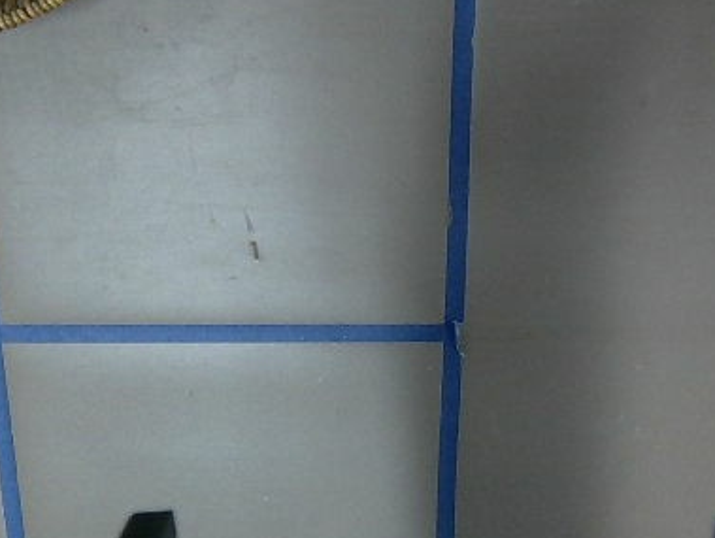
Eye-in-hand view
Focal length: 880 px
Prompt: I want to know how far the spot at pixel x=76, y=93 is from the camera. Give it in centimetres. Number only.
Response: 41.7

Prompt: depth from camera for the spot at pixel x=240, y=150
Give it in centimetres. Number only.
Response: 42.5

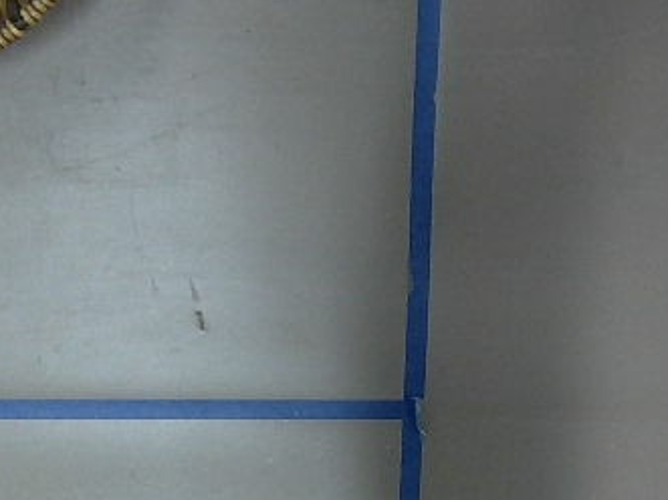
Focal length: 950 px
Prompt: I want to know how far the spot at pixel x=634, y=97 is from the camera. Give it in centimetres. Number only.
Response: 41.7

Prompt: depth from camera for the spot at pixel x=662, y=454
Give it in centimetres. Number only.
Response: 45.4

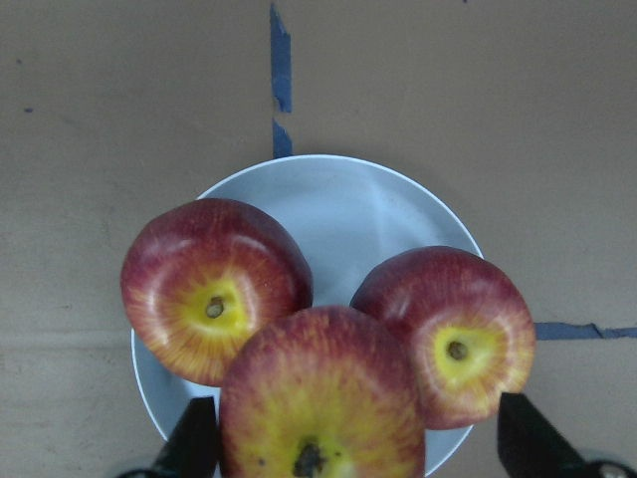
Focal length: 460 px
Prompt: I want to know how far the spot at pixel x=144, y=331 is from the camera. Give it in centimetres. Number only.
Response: 17.6

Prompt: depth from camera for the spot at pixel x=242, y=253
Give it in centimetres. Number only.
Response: 17.3

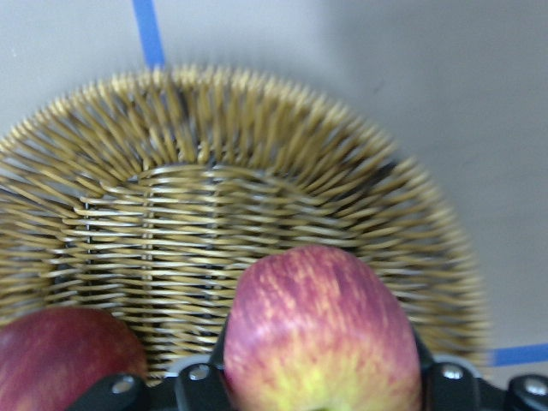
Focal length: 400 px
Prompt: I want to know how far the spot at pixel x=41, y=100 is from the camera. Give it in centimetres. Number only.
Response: 20.8

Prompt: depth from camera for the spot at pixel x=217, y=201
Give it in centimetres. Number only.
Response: 20.0

